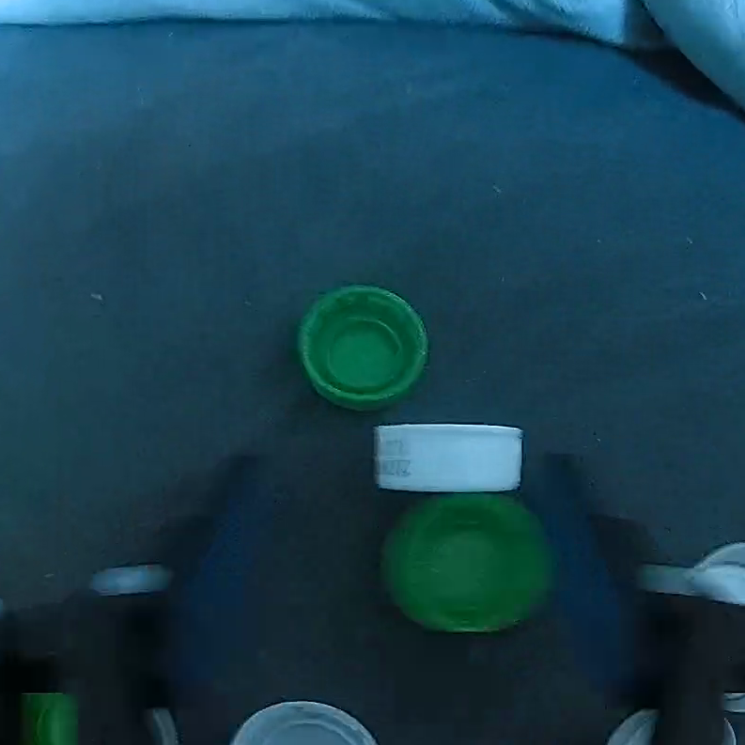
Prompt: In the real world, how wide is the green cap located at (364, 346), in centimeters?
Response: 3.2cm

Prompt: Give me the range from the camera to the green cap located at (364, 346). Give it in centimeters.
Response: 15.1cm

